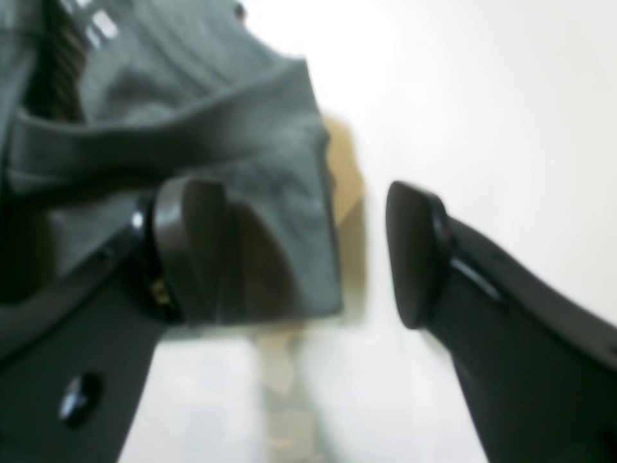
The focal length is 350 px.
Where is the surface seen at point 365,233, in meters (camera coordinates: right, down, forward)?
(0.020, 0.001, 0.126)

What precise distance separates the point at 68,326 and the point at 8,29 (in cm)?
12.9

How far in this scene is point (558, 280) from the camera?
11.4 cm

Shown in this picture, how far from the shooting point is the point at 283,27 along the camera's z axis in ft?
0.440

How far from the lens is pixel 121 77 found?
0.417ft

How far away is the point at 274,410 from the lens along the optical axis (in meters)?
0.129

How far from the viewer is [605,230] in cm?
11.2

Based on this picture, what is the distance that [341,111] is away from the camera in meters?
0.129

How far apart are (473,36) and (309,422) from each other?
14.7 cm

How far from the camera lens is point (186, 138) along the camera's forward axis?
117 millimetres

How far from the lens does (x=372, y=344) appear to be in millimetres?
123

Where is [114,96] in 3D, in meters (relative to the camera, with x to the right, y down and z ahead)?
(-0.071, -0.049, 0.128)

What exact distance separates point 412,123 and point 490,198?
3.7cm

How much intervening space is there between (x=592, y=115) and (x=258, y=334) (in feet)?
0.443

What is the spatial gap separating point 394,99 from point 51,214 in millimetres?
134

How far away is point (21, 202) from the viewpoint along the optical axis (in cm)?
13.0

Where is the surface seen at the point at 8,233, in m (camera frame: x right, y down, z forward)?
(-0.113, 0.001, 0.130)

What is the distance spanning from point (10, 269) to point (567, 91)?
8.13 inches
